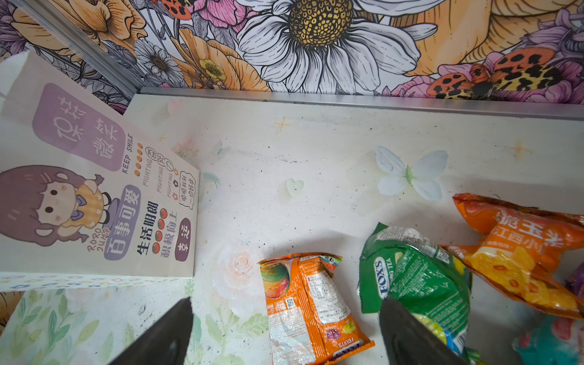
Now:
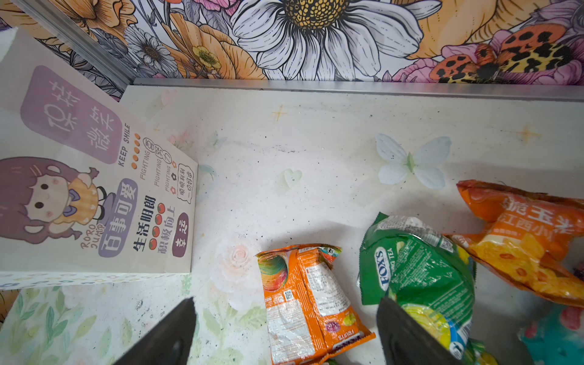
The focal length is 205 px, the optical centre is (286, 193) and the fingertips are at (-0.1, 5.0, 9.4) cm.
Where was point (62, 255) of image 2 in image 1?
[70, 257]
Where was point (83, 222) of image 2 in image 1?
[89, 226]
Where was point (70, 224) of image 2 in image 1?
[78, 227]
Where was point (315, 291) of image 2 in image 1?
[316, 299]
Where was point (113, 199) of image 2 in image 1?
[118, 204]
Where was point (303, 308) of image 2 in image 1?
[304, 316]
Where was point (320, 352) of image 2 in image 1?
[320, 359]
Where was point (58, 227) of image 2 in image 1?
[67, 230]
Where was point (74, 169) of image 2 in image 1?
[81, 176]
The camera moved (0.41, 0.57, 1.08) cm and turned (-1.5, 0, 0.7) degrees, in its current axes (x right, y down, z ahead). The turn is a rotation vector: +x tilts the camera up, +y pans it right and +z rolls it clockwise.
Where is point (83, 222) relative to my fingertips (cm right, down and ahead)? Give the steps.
Match in image 1: (89, 226)
Lens distortion: small
Corrected for the turn = (89, 226) rotated by (1.5, 0, -0.7) degrees = (90, 223)
Parallax in x = 90 - 83 = 7 px, too small to triangulate
Depth ≈ 21.8 cm
Right of the camera ≈ -21.7 cm
Down from the camera ≈ 2.8 cm
From the fingertips = (right, down, depth) - fingertips = (-21.7, 2.8, 21.8) - (-0.1, 5.0, 9.4) = (-21.6, -2.2, 12.4) cm
Between the fingers? no
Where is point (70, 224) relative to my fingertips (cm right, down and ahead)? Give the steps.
Match in image 1: (78, 227)
Lens distortion: small
Corrected for the turn = (78, 227) rotated by (1.5, 0, -0.7) degrees = (79, 224)
Parallax in x = 79 - 70 = 9 px, too small to triangulate
Depth ≈ 20.7 cm
Right of the camera ≈ -21.9 cm
Down from the camera ≈ 2.8 cm
From the fingertips = (right, down, depth) - fingertips = (-21.9, 2.8, 20.7) - (-0.1, 5.0, 9.4) = (-21.8, -2.2, 11.3) cm
Between the fingers? no
